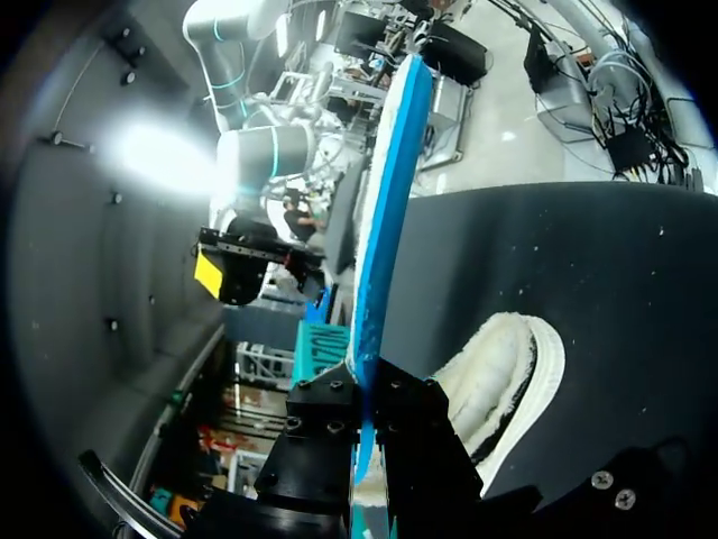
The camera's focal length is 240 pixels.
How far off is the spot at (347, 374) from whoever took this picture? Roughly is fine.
It's 9 centimeters away.
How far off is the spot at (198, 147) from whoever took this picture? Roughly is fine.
It's 233 centimeters away.
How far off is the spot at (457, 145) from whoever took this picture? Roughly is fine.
It's 148 centimeters away.
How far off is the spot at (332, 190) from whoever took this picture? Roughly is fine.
It's 286 centimeters away.
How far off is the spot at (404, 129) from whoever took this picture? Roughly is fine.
It's 6 centimeters away.
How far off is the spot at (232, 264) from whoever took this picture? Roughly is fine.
It's 24 centimeters away.
